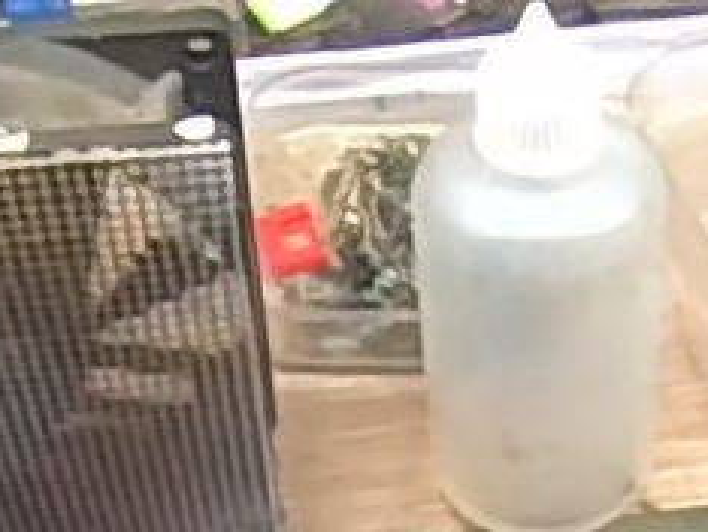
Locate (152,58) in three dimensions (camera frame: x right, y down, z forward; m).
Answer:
(-0.025, -0.026, 0.222)

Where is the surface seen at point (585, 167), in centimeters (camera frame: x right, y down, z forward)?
(3.0, -1.3, 23.0)

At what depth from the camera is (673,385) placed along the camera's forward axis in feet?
0.942

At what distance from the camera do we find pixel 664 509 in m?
0.272

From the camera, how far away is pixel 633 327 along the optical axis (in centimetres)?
24.7

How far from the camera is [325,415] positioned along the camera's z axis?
0.289 metres

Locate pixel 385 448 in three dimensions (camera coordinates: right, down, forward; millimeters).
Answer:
(5, 30, 284)

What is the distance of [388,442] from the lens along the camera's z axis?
284 millimetres

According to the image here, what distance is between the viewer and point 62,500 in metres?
0.249

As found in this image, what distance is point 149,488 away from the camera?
0.815 feet

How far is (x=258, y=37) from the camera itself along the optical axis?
35.4 centimetres

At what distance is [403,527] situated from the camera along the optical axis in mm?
272
